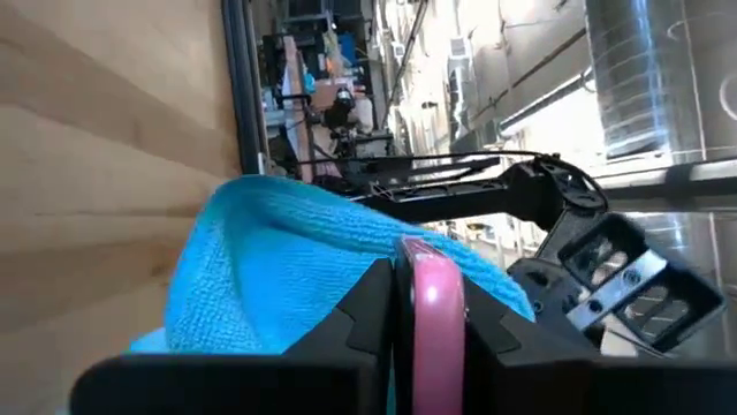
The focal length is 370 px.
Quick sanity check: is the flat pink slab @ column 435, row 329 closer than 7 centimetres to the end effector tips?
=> Yes
